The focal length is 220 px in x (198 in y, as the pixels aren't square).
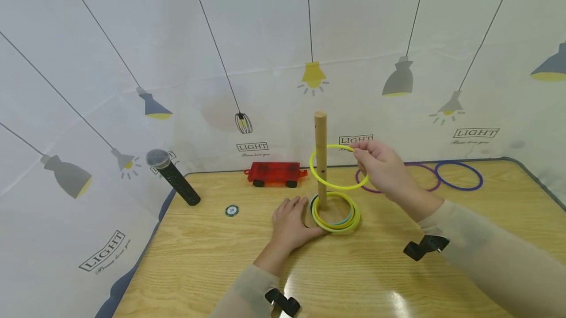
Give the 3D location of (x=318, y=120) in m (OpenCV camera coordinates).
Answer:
(0.055, -0.067, 0.344)

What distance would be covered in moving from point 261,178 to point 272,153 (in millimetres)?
89

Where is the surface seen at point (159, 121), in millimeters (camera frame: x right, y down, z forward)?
(-327, -111, 591)

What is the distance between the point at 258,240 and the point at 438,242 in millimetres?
375

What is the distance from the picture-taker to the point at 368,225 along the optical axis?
0.54m

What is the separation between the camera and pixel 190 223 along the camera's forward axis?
616 mm

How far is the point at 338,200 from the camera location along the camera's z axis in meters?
0.60

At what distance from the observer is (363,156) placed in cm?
40.2

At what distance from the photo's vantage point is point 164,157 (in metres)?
0.52

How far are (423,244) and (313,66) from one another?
41.7 cm

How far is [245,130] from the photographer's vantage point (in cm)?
60.8

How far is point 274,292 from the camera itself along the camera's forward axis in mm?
417

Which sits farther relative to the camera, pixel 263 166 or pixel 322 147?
pixel 263 166

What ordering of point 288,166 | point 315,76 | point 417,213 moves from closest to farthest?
point 417,213 → point 315,76 → point 288,166

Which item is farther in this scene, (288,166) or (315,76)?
(288,166)

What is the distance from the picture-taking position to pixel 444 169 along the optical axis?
0.62m

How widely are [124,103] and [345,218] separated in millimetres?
631

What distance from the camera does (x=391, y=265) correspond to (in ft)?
1.53

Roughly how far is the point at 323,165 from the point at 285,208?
0.644ft

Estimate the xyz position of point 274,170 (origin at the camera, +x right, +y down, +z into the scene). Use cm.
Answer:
(-2.5, 3.9, 68.2)

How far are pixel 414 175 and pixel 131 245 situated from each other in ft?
2.45

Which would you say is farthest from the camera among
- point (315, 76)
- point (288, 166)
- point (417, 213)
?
point (288, 166)

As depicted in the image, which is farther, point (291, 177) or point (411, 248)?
point (291, 177)
